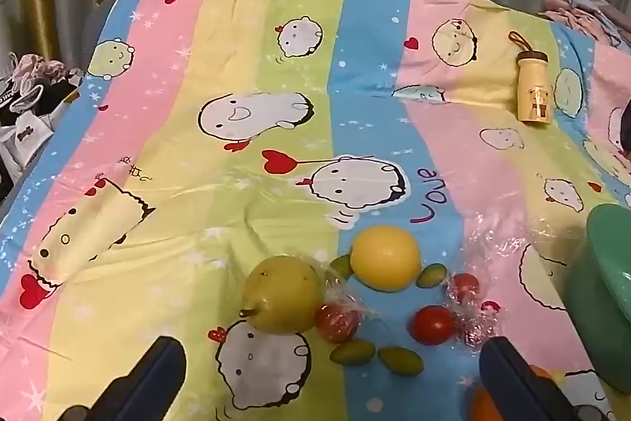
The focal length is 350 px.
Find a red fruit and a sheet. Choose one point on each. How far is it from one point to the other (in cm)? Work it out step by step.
Red fruit: at (433, 324), depth ≈ 25.1 cm
Sheet: at (254, 113), depth ≈ 47.0 cm
Difference in the image plane ≈ 30.7 cm
Depth difference = 47.0 − 25.1 = 21.9 cm
Total distance = √(difference in the image plane² + depth difference²) = √(30.7² + 21.9²) = 37.7 cm
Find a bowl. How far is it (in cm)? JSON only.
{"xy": [618, 318], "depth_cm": 19.4}
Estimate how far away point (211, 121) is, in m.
0.45
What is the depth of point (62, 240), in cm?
26.9
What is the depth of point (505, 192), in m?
0.38
